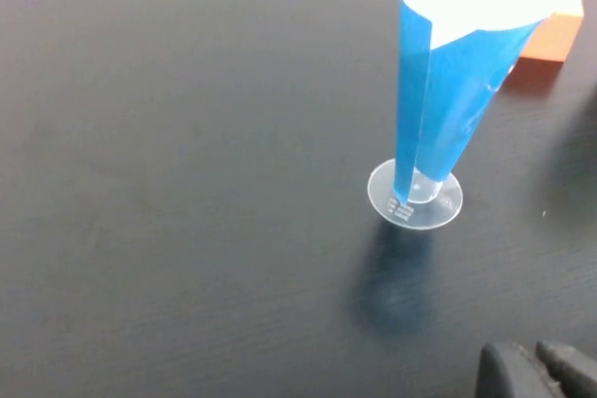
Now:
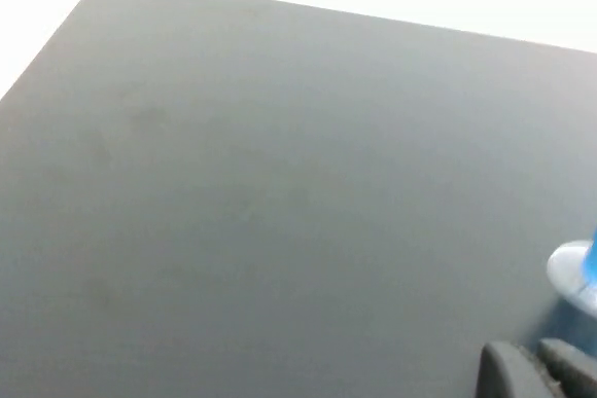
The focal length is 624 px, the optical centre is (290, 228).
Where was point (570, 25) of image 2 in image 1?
out of view
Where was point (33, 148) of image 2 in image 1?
out of view
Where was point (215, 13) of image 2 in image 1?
out of view
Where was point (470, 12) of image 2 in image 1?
out of view
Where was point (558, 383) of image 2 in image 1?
on the gripper
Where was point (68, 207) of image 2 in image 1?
out of view
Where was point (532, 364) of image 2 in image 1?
on the gripper
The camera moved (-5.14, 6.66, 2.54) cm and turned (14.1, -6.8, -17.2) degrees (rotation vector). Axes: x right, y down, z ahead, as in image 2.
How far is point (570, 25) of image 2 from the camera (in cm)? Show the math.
Match in image 1: out of view, so can't triangulate
Depth by eye ≈ 59.3 cm
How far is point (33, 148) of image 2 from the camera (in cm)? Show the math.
Match in image 1: out of view, so can't triangulate
Depth by eye ≈ 32.9 cm
